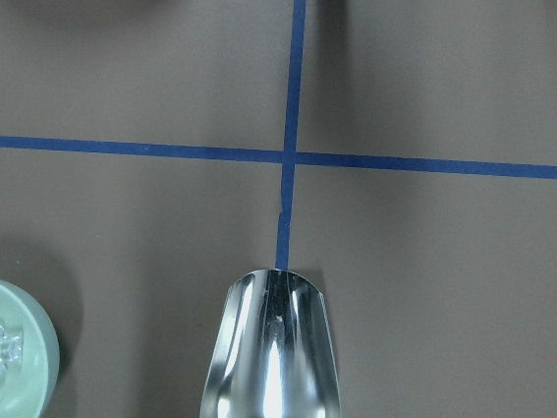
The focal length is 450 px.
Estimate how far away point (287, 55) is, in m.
0.375
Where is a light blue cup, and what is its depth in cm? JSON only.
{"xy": [22, 393], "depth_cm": 37.3}
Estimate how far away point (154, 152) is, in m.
0.379
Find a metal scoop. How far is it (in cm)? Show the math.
Position in the image: (273, 364)
Edges: (216, 343), (330, 343)
Size in pixels = 330 - 216 = 114 px
True size: about 8.5 cm
Distance = focal length * true size / size in pixels = 450 * 8.5 / 114 = 33.6 cm
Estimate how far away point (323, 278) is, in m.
0.357
